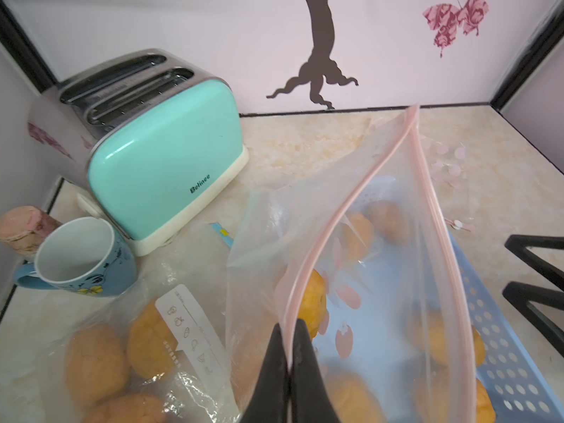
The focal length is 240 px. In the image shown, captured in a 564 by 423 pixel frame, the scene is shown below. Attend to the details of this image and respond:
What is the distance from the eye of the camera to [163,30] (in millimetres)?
459

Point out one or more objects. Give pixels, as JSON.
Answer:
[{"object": "zipper bag", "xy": [285, 237]}]

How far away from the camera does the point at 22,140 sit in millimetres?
436

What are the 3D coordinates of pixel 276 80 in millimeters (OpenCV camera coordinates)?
(-13, -306, 579)

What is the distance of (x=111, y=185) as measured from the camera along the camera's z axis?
11.06 inches

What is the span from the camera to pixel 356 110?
2.250 ft

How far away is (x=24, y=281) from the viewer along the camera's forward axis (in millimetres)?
288

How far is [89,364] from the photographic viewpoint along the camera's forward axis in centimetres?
26.7

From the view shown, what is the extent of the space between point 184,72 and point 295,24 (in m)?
0.300

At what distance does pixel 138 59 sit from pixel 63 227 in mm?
245

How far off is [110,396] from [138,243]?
0.574 ft

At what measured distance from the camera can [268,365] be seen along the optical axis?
0.240ft

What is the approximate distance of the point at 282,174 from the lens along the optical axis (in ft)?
1.648

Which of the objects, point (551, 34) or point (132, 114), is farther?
point (551, 34)

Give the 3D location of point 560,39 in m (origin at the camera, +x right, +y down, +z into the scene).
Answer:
(0.742, -0.428, 0.596)

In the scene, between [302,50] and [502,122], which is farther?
[502,122]

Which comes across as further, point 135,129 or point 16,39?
point 16,39

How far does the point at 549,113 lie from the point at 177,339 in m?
1.022
